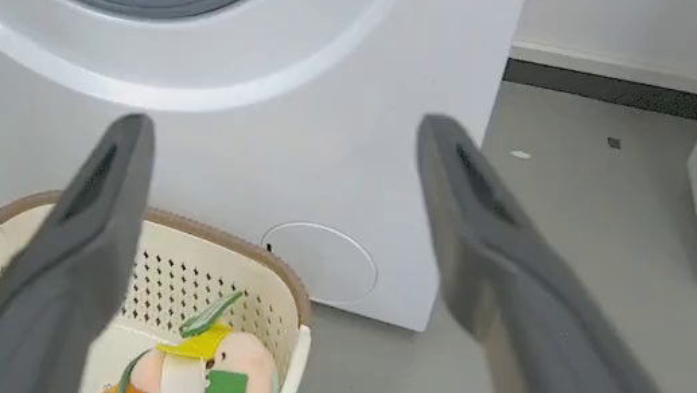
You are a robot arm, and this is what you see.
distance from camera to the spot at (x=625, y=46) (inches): 38
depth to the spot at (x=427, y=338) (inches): 28
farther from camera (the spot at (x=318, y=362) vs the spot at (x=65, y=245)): spot at (x=318, y=362)
